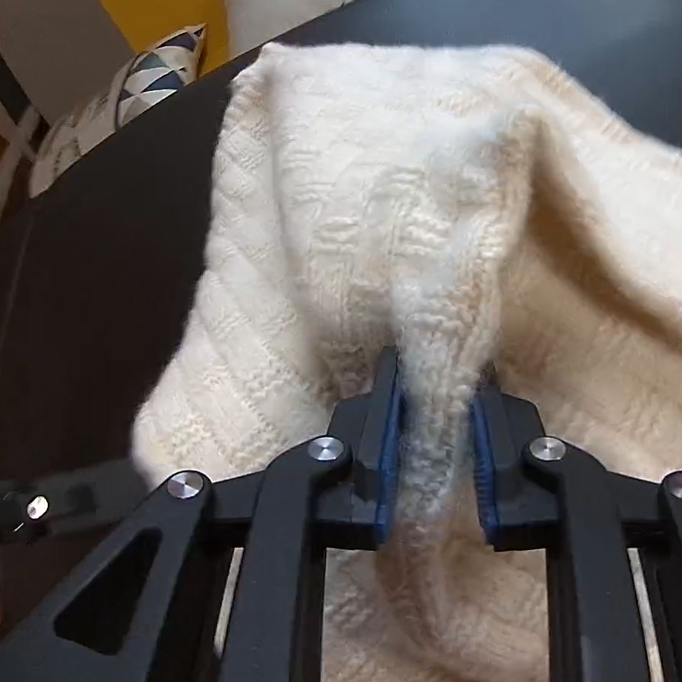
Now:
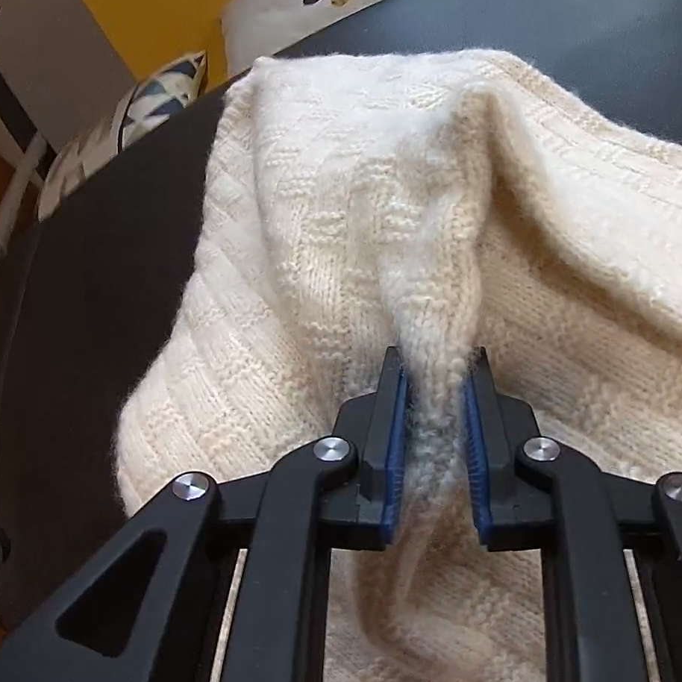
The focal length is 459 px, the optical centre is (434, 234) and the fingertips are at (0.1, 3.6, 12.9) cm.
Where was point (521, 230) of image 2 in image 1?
[575, 262]
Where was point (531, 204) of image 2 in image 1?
[591, 237]
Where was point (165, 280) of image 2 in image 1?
[172, 273]
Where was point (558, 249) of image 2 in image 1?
[618, 281]
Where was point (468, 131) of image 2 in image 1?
[515, 154]
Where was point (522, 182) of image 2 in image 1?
[580, 215]
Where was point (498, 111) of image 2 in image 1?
[549, 138]
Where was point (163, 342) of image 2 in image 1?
[176, 346]
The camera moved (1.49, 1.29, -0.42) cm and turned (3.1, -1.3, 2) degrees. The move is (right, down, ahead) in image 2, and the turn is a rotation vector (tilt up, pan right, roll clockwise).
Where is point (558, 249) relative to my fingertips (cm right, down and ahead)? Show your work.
Match in image 1: (618, 281)
Lens distortion: too large to triangulate
Estimated depth ≈ 13.5 cm
Right of the camera = (x - centre x) × depth / focal length = (558 - 434) × 13.5 / 459 = 3.6 cm
Down from the camera = (y - centre y) × depth / focal length = (249 - 234) × 13.5 / 459 = 0.4 cm
Offset = (right, down, depth) - fingertips = (3.6, 0.4, 13.5) - (0.1, 3.6, 12.9) = (3.5, -3.2, 0.6) cm
Between the fingers? no
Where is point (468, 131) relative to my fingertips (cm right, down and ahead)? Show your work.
Match in image 1: (515, 154)
Lens distortion: small
With the camera's turn undone = (515, 154) rotated by (-3.1, 1.3, -2) degrees = (523, 176)
Parallax in x = 523 - 468 = 55 px
Pixels from centre = 523 - 434 = 89 px
Depth = (focal length × move right - pixels from centre × move ahead) / parallax = (459 × 1.49 - 89 × (-0.42)) / 55 = (683.91 - (-37.38)) / 55 = 721.29 / 55 = 13.1 cm
Right of the camera = (x - centre x) × depth / focal length = (468 - 434) × 13.1 / 459 = 1.0 cm
Down from the camera = (y - centre y) × depth / focal length = (131 - 234) × 13.1 / 459 = -2.9 cm
Offset = (right, down, depth) - fingertips = (1.0, -2.9, 13.1) - (0.1, 3.6, 12.9) = (0.9, -6.5, 0.2) cm
Between the fingers? no
